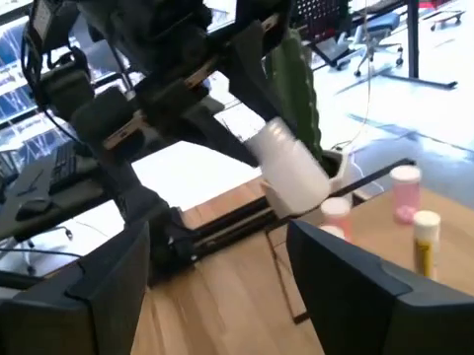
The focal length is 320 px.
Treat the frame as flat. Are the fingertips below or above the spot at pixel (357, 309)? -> Above.
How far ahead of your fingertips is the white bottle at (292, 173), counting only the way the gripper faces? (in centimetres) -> 12.0
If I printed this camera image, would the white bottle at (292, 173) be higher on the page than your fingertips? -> Yep.
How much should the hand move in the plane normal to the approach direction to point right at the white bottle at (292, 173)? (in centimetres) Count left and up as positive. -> -6.0, -2.2
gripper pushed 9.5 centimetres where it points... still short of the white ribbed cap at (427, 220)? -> Yep.
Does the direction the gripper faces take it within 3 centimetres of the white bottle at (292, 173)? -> Nope.
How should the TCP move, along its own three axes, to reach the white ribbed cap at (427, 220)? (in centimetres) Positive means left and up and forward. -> -17.6, -6.6, 13.0
